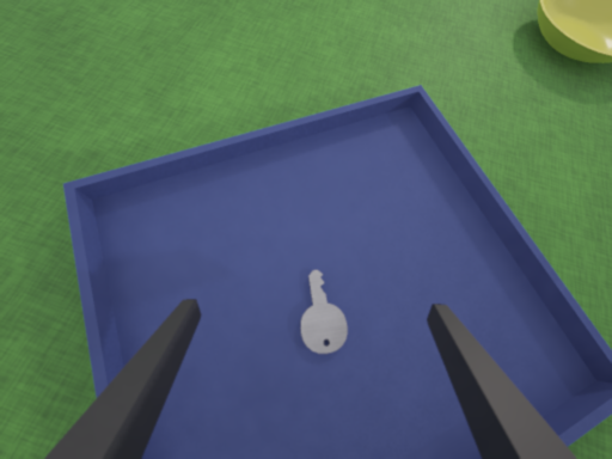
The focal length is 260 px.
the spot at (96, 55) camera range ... 211 mm.
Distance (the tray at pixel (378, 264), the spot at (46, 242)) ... 208 mm.
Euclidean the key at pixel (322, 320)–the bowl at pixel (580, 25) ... 415 mm.
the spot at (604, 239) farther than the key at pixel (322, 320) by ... 43 mm.
